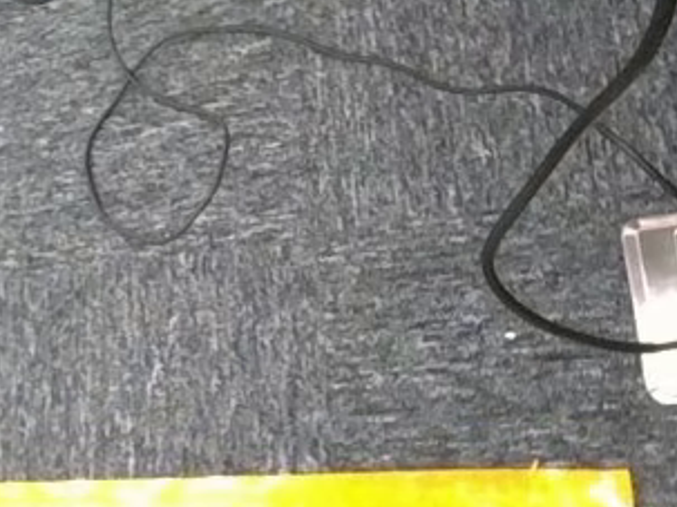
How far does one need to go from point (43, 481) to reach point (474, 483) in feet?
0.952

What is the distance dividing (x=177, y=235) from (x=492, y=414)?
238mm

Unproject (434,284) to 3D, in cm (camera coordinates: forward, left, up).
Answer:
(61.8, -5.6, -1.9)

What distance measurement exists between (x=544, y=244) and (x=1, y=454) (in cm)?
39.5

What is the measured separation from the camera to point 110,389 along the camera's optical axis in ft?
2.146

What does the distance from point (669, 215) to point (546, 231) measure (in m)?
0.068

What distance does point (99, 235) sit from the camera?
0.680 m

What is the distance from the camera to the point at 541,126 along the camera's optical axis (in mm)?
625

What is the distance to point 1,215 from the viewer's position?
704mm

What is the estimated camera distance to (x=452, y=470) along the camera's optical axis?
59.4 centimetres

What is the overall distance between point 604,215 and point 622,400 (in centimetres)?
10.9

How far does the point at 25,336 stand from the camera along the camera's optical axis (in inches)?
26.71

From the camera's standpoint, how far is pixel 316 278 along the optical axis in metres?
0.636

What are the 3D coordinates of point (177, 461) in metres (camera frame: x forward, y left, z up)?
(0.632, 0.108, -0.137)

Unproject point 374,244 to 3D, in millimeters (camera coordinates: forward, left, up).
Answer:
(632, -20, 6)

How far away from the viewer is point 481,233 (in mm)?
618

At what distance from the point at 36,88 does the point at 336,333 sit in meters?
0.306

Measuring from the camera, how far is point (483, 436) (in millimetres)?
594
